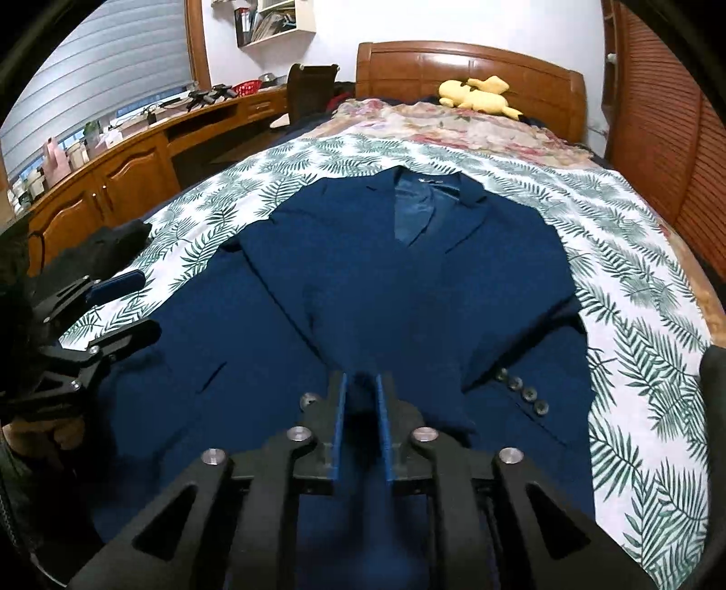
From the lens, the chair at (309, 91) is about 108.1 centimeters away.
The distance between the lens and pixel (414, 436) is 7.9 centimeters.
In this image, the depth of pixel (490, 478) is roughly 6.1 centimeters.
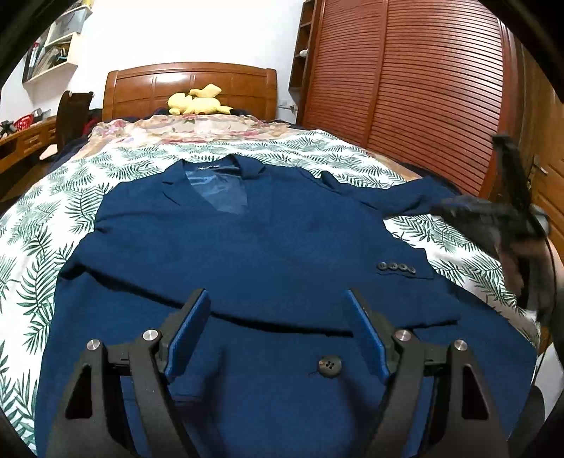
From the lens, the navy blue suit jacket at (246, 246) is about 24.4 centimeters away.
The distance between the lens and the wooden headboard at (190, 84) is 122.2 centimeters.
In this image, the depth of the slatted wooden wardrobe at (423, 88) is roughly 58.8 centimeters.
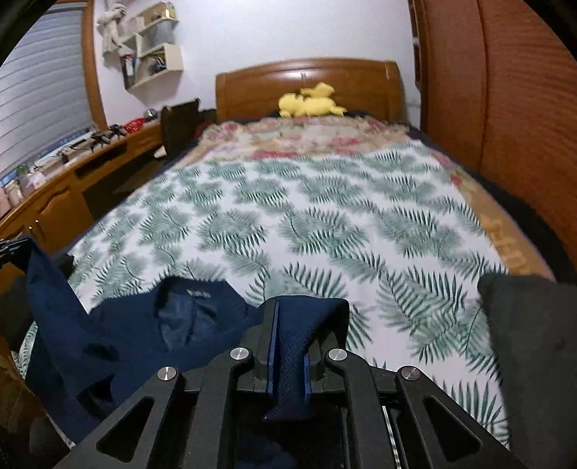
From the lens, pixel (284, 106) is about 151.9 centimeters away.
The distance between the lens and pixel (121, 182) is 140.3 centimeters.
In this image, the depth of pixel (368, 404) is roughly 5.2 centimeters.
